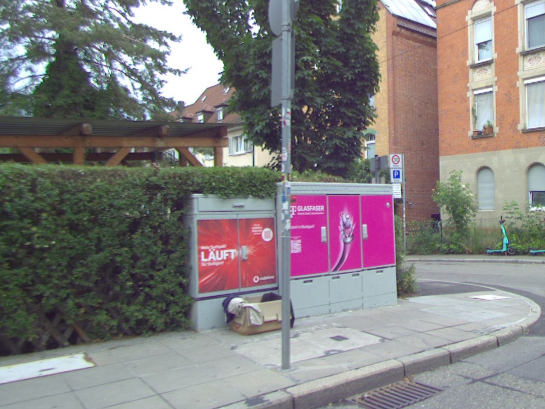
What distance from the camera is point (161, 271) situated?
6.06m

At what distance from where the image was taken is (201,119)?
7505 mm

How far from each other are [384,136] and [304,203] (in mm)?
21221

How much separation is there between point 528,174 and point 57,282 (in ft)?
63.9

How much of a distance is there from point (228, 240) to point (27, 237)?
80.9 inches

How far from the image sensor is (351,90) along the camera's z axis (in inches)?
364

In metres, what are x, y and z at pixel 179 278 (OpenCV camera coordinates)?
(-1.08, 0.85, 6.28)

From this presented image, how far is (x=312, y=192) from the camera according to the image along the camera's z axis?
22.2 ft

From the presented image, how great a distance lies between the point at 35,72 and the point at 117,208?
20.0 meters

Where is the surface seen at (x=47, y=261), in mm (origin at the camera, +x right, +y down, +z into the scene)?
(-2188, 544, 5404)

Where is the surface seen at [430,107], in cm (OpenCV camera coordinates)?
(898, -535, 2780)

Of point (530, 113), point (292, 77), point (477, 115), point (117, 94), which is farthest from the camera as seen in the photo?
point (117, 94)

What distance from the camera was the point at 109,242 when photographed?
18.6 ft

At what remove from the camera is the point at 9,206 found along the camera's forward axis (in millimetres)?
5528

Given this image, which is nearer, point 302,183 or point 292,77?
point 292,77

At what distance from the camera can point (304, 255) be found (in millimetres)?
6648

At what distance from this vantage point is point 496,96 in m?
21.0

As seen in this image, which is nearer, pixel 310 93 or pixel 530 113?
pixel 310 93

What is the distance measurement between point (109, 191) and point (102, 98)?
21.0m

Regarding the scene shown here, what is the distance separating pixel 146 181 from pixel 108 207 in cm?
57

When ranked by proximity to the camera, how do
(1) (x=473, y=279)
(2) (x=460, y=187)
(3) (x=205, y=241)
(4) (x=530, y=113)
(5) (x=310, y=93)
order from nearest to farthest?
(3) (x=205, y=241) < (5) (x=310, y=93) < (1) (x=473, y=279) < (2) (x=460, y=187) < (4) (x=530, y=113)

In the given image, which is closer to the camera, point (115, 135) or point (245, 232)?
point (245, 232)

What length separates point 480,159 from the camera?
71.5 feet
